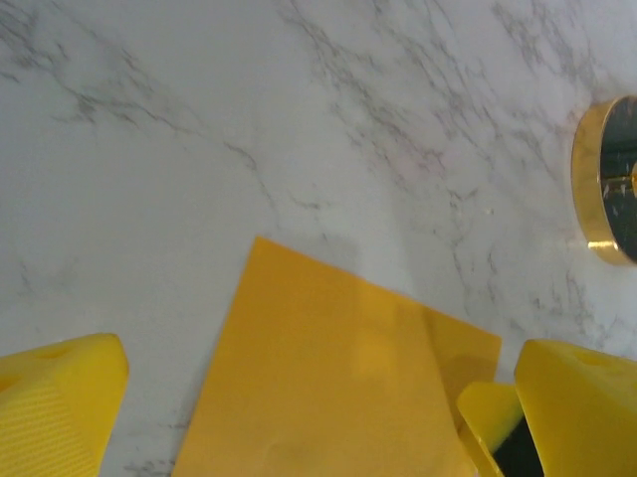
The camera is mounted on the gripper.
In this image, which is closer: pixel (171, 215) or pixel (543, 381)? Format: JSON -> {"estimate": "pixel (543, 381)"}
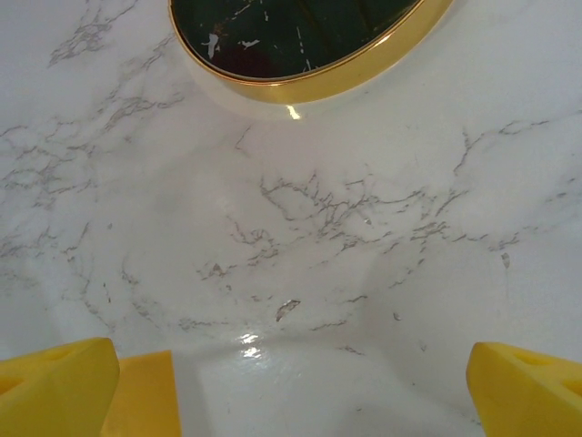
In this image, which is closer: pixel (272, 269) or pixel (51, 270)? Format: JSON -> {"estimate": "pixel (272, 269)"}
